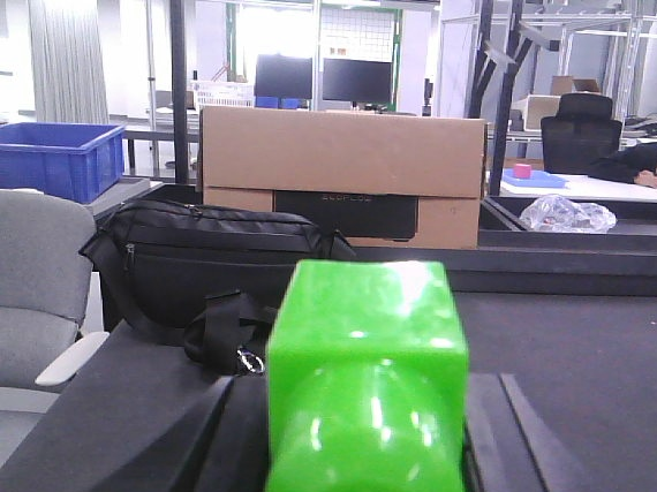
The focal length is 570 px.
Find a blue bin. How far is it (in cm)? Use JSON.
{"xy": [58, 156], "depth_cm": 137.3}
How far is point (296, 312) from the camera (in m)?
0.09
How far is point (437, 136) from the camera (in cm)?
91.3
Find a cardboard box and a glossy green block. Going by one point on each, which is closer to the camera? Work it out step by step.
Cardboard box: at (340, 173), depth ≈ 91.3 cm
Glossy green block: at (369, 335), depth ≈ 8.6 cm
Compare the depths: 8.6 < 91.3
Closer: glossy green block
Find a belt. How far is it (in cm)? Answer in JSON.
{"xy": [212, 334], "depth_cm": 64.0}
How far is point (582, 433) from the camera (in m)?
0.59
